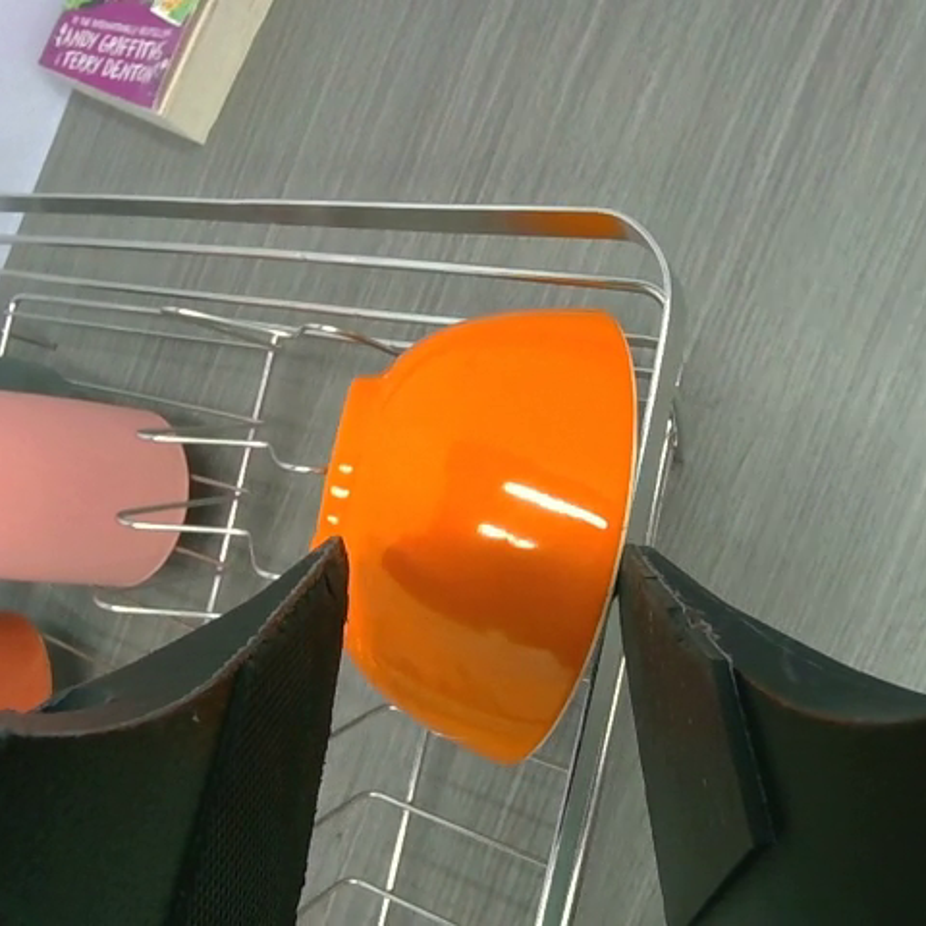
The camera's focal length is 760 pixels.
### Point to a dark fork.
not found

